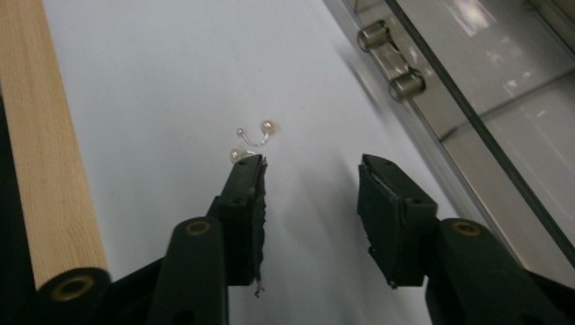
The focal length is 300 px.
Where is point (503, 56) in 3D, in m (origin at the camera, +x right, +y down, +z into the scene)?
(0.094, -0.046, 0.127)

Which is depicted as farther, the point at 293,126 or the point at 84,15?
the point at 84,15

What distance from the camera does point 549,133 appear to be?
11.7 centimetres

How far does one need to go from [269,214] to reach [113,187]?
7.4 cm

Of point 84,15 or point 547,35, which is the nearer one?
point 547,35

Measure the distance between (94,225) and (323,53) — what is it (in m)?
0.144

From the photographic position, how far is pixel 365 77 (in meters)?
0.132

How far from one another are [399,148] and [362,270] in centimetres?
5.2

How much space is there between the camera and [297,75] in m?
0.136

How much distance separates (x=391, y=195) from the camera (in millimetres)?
74

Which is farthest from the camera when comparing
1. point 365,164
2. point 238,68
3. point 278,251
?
point 238,68

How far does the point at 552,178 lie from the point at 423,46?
0.241 feet

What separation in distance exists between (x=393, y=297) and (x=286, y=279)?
41 mm

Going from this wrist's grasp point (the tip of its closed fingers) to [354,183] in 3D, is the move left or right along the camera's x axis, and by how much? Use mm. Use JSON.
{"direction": "right", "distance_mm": 19}

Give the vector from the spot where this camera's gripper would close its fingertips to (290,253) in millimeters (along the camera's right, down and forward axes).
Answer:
(-7, 30, 6)

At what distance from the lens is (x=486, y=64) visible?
0.127 m

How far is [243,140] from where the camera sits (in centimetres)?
13.2

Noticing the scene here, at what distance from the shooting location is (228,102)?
0.450ft

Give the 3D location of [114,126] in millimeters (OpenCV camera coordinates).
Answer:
(-83, -17, 141)

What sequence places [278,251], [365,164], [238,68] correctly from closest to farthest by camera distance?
[365,164], [278,251], [238,68]

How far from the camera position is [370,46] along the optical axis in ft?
0.386

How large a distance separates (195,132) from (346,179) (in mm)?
71

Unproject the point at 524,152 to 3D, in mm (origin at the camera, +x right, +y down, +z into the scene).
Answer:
(95, -4, 117)

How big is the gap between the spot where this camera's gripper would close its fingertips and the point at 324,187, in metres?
0.013

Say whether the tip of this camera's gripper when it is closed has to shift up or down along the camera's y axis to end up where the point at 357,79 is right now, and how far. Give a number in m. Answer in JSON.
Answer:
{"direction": "up", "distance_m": 0.044}

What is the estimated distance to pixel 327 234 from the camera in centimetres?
11.8

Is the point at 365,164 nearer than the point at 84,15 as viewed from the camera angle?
Yes
